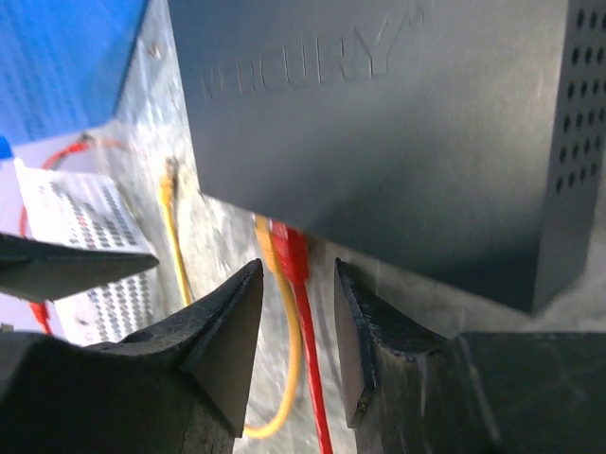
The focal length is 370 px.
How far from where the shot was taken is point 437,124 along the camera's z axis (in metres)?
0.073

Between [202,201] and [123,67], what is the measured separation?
157 mm

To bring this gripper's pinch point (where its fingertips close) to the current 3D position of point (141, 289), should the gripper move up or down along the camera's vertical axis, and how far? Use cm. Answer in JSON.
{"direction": "down", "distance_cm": 5.7}

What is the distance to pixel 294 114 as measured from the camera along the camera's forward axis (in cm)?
10.9

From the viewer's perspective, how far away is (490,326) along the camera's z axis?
0.338ft

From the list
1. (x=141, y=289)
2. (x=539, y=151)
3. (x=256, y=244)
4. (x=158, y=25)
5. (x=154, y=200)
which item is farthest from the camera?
(x=141, y=289)

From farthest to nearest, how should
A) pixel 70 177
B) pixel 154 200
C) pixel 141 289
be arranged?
pixel 70 177
pixel 141 289
pixel 154 200

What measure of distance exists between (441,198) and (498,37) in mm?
30

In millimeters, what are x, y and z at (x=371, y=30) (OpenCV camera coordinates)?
(13, -42, 80)

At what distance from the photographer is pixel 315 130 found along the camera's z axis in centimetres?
10.3

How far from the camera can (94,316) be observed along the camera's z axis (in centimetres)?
38.7

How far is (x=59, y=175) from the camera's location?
1.549 ft

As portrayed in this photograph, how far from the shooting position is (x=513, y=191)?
65mm

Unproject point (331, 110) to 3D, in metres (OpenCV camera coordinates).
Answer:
(0.006, -0.030, 0.096)

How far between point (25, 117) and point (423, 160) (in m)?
0.379

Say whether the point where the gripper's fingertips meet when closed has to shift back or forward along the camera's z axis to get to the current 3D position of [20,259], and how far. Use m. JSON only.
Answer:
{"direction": "forward", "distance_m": 0.032}

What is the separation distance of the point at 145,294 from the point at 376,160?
0.422 metres

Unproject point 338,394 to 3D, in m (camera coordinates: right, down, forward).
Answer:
(0.014, 0.083, 0.180)

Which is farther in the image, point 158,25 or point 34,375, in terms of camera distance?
point 158,25

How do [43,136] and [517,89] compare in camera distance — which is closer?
[517,89]

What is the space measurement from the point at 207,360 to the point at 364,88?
0.069m

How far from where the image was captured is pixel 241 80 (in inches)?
5.03

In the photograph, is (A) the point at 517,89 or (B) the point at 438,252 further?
(B) the point at 438,252

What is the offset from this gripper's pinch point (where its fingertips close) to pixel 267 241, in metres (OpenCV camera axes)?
(-0.014, -0.011, 0.015)

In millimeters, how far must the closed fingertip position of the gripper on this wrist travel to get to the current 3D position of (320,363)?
63

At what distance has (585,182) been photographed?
0.068 m
